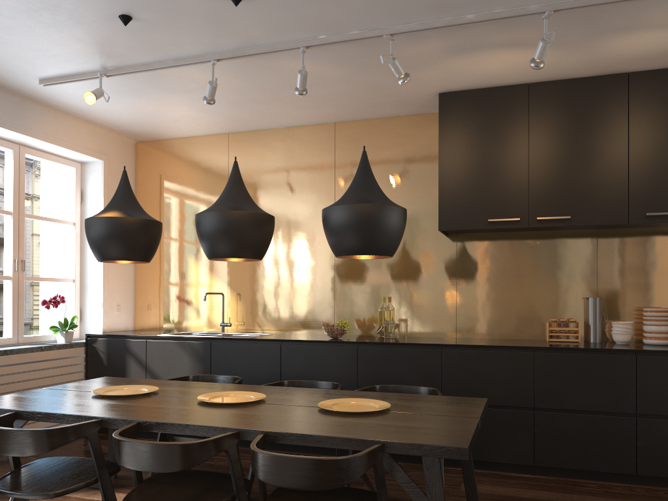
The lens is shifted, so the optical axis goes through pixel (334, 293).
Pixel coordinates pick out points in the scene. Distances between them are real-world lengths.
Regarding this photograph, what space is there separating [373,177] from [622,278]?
264 cm

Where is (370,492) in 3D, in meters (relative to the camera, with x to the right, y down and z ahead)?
(0.15, 0.82, 2.38)

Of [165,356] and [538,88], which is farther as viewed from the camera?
[165,356]

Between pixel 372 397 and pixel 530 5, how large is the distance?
89.4 inches

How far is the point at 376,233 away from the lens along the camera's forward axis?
2616mm

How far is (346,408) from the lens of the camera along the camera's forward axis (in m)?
2.80

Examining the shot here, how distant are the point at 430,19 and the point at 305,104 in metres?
1.64

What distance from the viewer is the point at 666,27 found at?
334 centimetres

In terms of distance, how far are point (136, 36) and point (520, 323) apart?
3.44 metres

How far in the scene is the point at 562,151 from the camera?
4.11 meters

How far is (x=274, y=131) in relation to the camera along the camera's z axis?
5354mm

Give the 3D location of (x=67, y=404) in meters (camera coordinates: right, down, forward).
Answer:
(-1.32, 0.55, 2.87)

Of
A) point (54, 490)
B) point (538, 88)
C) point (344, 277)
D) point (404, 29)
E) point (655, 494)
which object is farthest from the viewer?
point (344, 277)

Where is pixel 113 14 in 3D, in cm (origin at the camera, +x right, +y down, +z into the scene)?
(-123, -156, 321)

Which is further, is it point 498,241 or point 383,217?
point 498,241

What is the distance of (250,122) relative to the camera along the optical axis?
17.0ft

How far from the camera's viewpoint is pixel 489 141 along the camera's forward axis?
4276mm

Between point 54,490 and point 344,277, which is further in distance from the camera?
point 344,277

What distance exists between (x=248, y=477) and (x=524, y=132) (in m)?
3.06

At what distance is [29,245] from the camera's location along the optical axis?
54.2m

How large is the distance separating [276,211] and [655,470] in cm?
361

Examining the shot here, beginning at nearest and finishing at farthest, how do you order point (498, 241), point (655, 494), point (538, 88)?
1. point (655, 494)
2. point (538, 88)
3. point (498, 241)

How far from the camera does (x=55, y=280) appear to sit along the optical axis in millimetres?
5178
